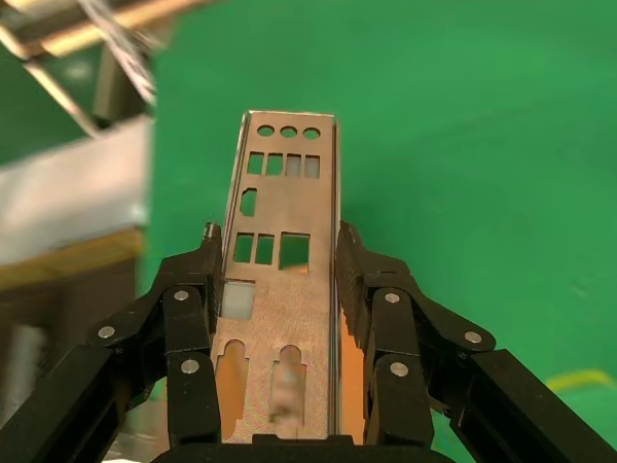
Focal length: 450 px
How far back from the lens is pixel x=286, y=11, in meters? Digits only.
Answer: 0.626
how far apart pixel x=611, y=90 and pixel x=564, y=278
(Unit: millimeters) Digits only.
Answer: 211
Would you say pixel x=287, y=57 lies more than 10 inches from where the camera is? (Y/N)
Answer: Y
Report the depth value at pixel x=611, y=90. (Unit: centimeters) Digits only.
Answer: 46.4
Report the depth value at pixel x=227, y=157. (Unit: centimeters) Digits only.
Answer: 51.1
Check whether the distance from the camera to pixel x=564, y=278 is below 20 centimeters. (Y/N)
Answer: N
